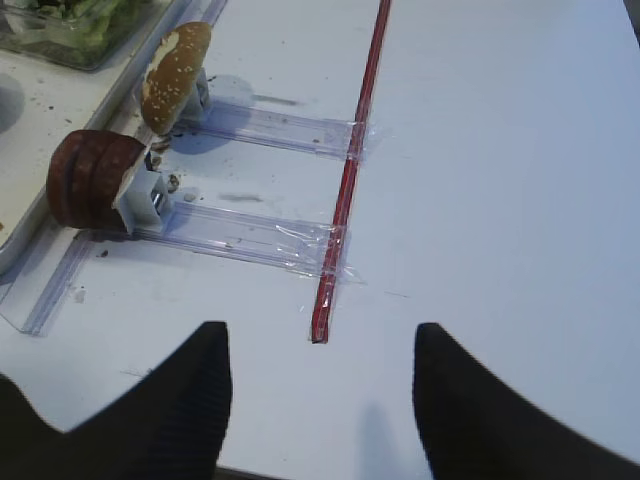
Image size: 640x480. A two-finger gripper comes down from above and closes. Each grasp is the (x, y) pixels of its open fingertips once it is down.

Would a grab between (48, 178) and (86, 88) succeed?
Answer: No

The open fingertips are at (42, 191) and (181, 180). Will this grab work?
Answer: Yes

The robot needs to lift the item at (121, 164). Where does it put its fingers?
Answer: [[33, 217], [175, 167]]

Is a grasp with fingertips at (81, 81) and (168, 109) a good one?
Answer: No

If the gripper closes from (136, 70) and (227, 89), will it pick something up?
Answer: Yes

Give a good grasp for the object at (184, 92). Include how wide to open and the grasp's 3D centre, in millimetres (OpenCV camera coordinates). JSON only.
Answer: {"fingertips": [[138, 72], [222, 89]], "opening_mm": 63, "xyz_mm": [-103, -104, 355]}

